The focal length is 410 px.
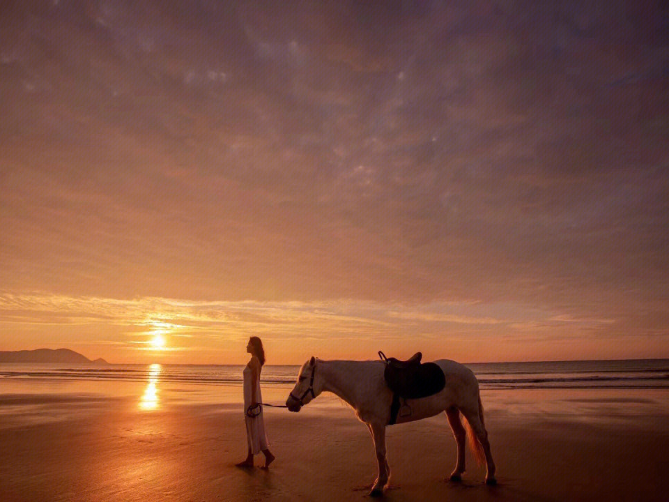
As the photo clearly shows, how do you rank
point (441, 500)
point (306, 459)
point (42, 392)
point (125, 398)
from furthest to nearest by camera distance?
1. point (42, 392)
2. point (125, 398)
3. point (306, 459)
4. point (441, 500)

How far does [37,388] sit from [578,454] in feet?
92.3

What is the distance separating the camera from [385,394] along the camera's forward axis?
5255 mm

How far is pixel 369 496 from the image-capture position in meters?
4.73

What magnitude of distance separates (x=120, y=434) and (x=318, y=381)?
6269 mm

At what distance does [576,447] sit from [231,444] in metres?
6.35

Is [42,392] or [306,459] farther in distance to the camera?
[42,392]

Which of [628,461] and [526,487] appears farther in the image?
[628,461]

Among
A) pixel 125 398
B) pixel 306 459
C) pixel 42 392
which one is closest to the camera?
pixel 306 459

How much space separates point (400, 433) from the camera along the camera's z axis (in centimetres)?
890

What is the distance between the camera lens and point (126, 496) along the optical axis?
15.9ft

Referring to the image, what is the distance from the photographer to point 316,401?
53.9ft

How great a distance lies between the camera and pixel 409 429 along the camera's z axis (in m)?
9.36

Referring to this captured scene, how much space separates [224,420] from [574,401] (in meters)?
12.3

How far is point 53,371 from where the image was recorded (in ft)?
191

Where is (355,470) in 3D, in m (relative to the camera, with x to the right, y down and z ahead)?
(0.30, 3.20, 5.94)

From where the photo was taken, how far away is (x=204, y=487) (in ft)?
16.9

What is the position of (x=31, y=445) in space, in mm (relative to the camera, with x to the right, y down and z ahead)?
(-5882, 3788, 8168)

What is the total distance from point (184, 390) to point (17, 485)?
18.3 m

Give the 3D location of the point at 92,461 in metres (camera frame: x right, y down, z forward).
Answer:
(-3.84, 3.36, 6.66)

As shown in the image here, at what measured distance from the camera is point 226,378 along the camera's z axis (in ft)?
123

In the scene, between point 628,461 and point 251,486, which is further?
point 628,461

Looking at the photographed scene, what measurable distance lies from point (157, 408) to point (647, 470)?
13340mm
